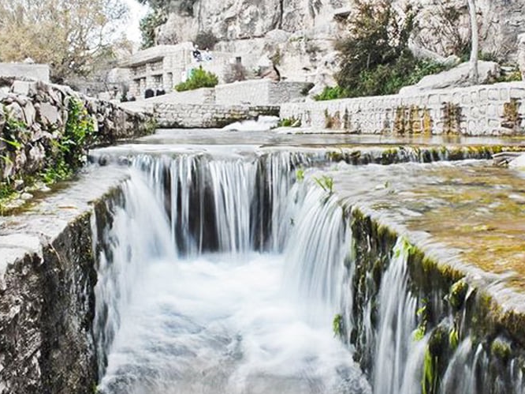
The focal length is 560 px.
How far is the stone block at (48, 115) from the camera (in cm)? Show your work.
Endpoints: (39, 113), (60, 113)
Real size ≈ 24.2 cm
Size in the image = 60 - 39 = 21 px
Depth = focal length · real size / size in the image = 560 · 24.2 / 21 = 645.3 cm
